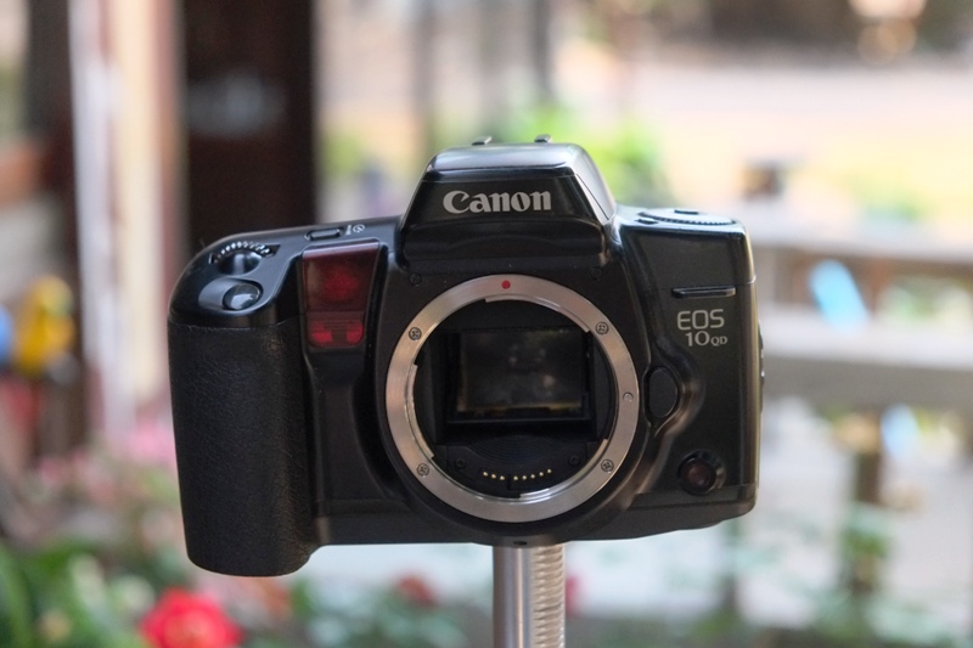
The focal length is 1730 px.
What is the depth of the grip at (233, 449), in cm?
45.8
